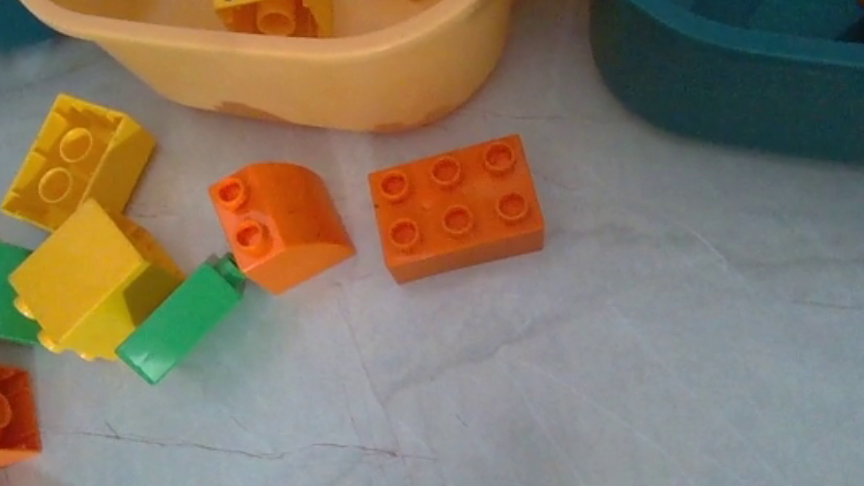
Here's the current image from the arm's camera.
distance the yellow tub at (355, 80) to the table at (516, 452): 11.6 centimeters.
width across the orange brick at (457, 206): 4.8 centimeters.
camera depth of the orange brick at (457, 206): 18.5 centimeters.
